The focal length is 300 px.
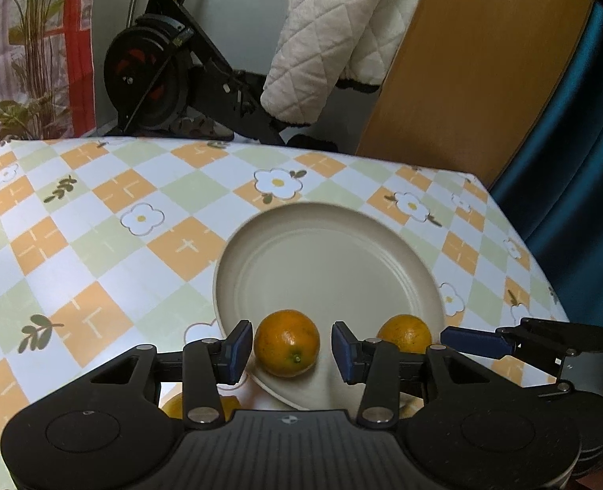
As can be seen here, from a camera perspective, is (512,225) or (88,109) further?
(88,109)

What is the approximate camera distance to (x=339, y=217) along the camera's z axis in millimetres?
289

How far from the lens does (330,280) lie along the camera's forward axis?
25.6cm

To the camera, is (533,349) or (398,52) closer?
(533,349)

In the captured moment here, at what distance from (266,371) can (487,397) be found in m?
0.146

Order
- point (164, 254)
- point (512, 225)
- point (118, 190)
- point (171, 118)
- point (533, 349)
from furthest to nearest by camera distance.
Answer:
point (171, 118) > point (512, 225) > point (118, 190) > point (164, 254) > point (533, 349)

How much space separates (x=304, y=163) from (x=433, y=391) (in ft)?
1.122

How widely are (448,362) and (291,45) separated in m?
0.719

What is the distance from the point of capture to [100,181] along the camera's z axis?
10.58 inches

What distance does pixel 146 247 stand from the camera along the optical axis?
234 mm

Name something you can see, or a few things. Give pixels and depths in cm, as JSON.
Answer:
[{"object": "wooden board", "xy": [475, 81], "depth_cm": 42.6}, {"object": "beige plate", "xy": [337, 259], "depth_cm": 27.2}]

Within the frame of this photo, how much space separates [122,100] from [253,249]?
1.189 m

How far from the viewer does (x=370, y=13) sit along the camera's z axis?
19.83 inches

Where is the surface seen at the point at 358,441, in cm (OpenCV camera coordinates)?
(1.2, 4.0, 5.1)

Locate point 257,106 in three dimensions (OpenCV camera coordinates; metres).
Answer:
(-0.137, -0.449, 0.880)

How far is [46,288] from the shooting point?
177 millimetres

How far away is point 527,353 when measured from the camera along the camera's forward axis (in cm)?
14.4

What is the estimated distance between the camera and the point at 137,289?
0.207m
